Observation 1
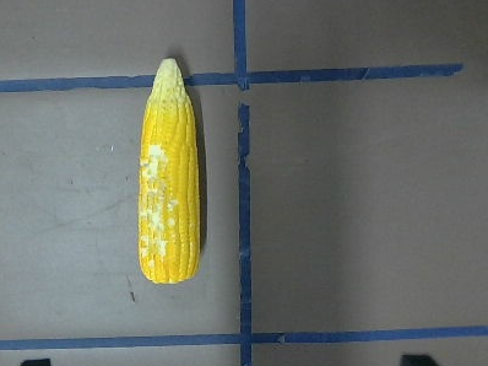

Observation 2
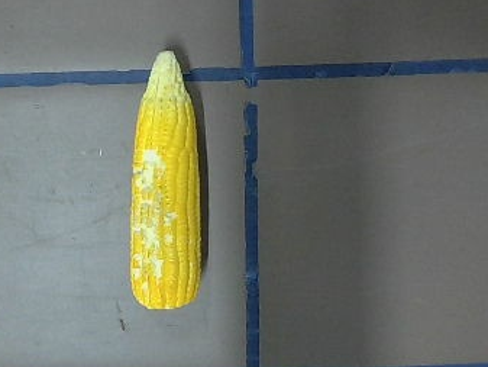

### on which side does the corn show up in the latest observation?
Left

